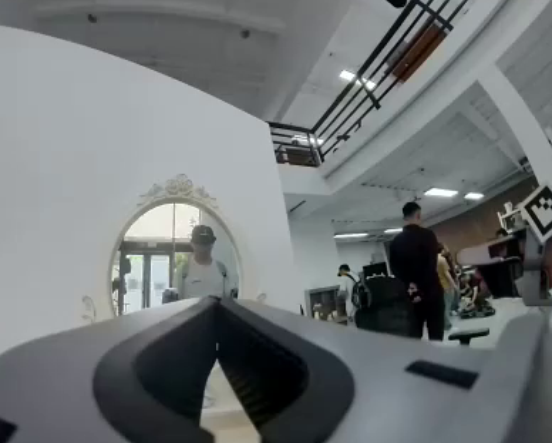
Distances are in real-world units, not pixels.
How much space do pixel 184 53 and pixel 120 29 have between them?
1.424 metres

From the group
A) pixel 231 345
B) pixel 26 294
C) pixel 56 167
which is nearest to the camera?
pixel 231 345

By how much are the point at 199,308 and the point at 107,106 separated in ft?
3.724

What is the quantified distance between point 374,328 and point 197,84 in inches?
209.69

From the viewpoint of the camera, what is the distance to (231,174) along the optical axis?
2.978ft

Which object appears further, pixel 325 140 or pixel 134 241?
pixel 325 140

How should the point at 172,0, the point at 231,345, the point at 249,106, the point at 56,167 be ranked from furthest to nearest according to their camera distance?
the point at 249,106, the point at 172,0, the point at 56,167, the point at 231,345

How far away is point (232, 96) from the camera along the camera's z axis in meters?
4.741

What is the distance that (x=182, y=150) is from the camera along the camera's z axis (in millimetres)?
829

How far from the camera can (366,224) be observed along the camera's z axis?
5841 millimetres

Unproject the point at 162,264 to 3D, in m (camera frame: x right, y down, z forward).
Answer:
(-0.394, 0.164, 0.694)

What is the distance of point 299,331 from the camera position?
0.080m

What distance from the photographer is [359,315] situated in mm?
1182

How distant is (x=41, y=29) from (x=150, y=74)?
4576 millimetres

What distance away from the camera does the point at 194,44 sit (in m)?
3.275

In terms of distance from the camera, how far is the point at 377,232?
230.84 inches

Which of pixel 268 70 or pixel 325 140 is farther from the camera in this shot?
pixel 268 70

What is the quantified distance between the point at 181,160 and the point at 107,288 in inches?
22.67

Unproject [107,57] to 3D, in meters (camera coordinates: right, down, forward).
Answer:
(-0.953, -0.992, 0.795)

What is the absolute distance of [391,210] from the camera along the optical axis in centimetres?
521.3

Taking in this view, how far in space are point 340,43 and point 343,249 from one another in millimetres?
4730

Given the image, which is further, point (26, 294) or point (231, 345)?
point (26, 294)

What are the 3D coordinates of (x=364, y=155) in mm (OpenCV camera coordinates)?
(1202, -830, 2805)
